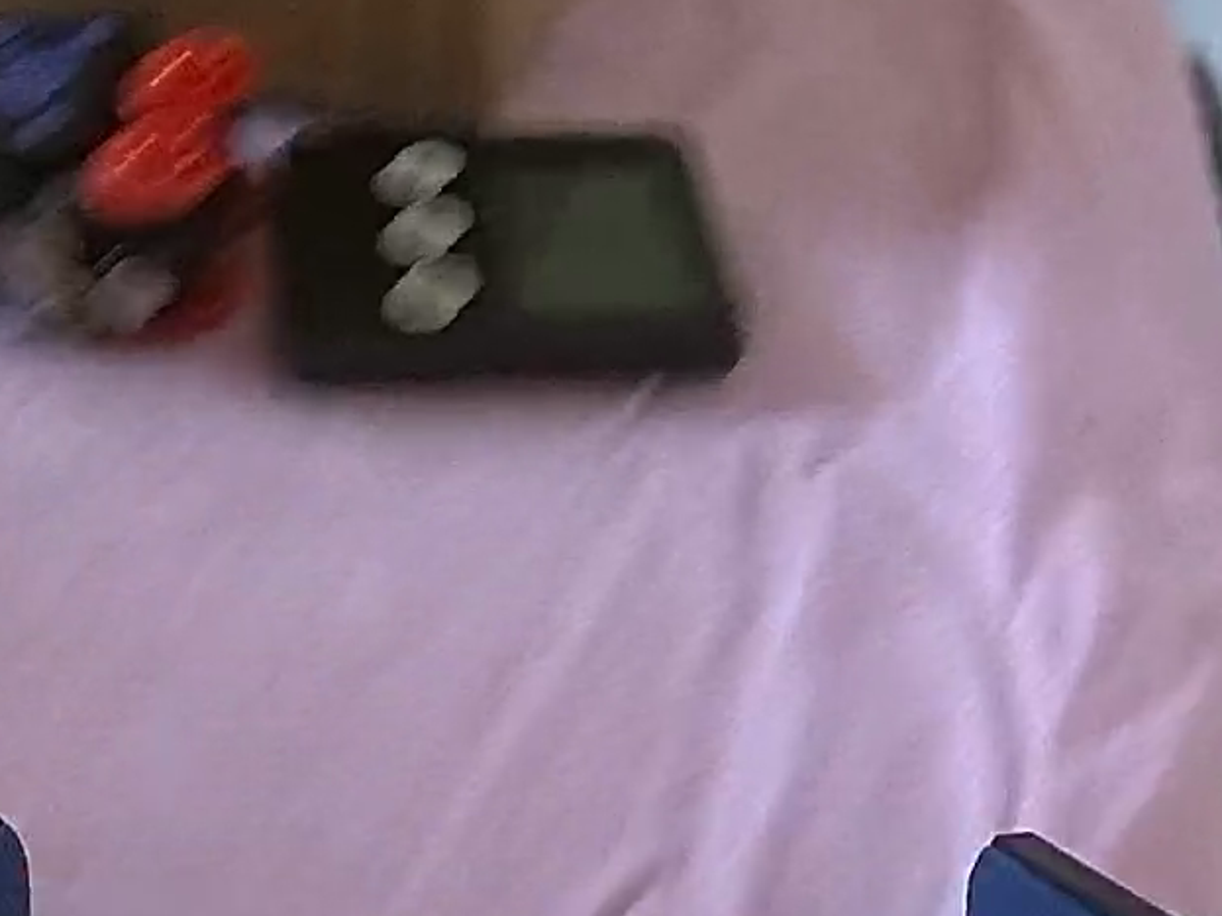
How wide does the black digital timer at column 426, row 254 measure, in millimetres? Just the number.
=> 67
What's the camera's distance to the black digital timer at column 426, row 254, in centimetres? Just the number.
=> 21.7
